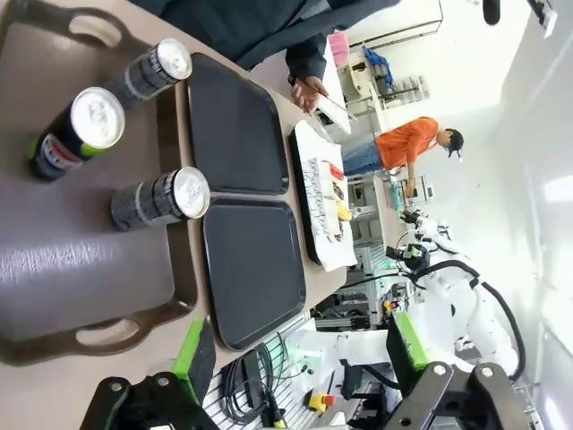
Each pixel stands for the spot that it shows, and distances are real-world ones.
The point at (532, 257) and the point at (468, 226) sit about 1.10 m from each other.
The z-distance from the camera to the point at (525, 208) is 2.87 m.
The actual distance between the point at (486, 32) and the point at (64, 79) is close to 3.85 m.
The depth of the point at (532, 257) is 2.77 m.
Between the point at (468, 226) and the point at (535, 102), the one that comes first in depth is the point at (535, 102).
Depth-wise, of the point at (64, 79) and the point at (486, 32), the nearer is the point at (64, 79).
